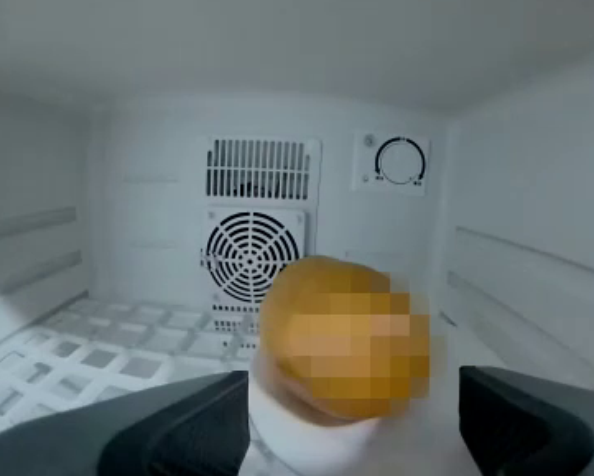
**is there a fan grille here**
Yes

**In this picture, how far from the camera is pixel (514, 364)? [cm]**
Roughly 9.3 centimeters.

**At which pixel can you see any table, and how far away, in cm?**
I can't spot any table.

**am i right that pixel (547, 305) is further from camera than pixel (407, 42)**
No

